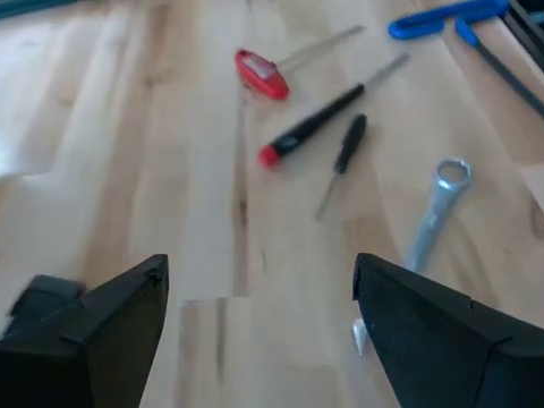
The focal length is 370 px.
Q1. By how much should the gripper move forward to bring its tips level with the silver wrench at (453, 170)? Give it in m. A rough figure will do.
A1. The approach-axis offset between the TCP and the silver wrench at (453, 170) is 0.14 meters.

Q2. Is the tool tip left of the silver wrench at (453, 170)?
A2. yes

